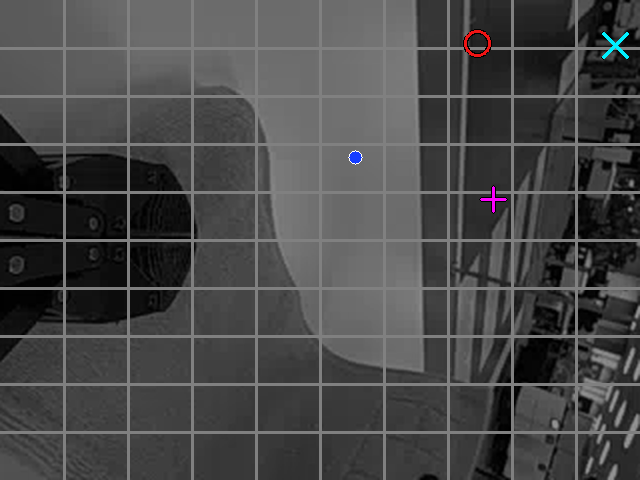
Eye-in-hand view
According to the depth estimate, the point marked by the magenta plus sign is 4.2 metres from the camera.
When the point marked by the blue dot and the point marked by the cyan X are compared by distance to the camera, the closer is the point marked by the blue dot.
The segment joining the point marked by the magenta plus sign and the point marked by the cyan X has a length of 5.5 metres.
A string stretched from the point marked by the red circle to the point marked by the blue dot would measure 3.1 metres.
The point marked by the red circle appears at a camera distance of 3.0 metres.
